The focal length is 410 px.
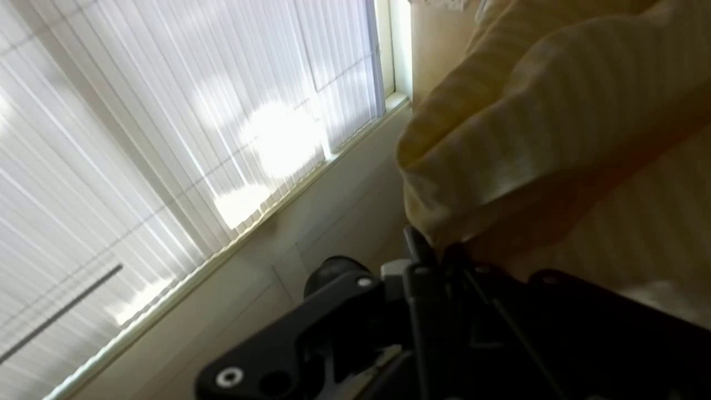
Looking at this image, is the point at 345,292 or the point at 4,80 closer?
the point at 345,292

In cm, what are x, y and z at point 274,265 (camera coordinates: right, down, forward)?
(-23.6, 17.6, 114.3)

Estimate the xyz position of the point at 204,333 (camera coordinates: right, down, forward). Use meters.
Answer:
(-0.394, 0.335, 1.043)

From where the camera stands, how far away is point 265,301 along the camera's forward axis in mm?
1185

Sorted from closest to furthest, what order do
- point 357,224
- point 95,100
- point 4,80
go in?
1. point 4,80
2. point 95,100
3. point 357,224

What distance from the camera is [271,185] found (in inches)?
39.58

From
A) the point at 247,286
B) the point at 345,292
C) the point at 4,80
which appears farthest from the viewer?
the point at 247,286

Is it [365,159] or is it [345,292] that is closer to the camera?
[345,292]

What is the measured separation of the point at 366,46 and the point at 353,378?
102.2 cm

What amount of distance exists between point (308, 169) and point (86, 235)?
0.522 metres

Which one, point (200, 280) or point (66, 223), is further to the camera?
point (200, 280)

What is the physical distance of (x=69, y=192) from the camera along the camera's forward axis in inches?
26.36

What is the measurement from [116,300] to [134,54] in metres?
0.486

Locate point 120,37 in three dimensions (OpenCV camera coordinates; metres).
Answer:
(-0.362, -0.251, 0.621)

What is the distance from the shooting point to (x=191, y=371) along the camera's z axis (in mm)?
1069

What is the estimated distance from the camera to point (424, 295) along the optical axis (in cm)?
10.8

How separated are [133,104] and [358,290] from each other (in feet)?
2.312

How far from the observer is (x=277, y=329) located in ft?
0.326

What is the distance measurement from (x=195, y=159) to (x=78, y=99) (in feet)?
0.759

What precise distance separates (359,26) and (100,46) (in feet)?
1.888

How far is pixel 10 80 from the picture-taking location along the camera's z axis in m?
0.549

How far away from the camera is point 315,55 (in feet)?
3.031

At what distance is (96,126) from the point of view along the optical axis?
654mm
